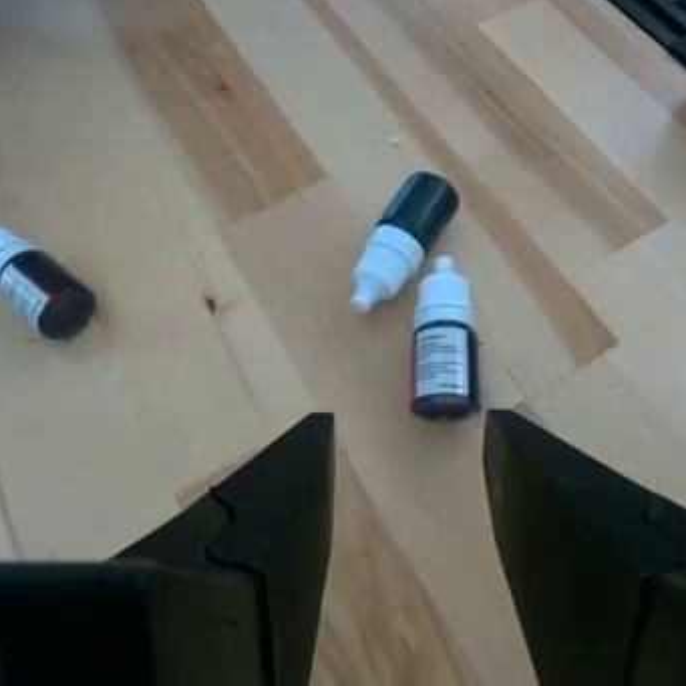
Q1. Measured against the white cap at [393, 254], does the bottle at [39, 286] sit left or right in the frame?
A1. left

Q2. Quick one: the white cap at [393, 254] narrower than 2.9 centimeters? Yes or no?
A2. yes

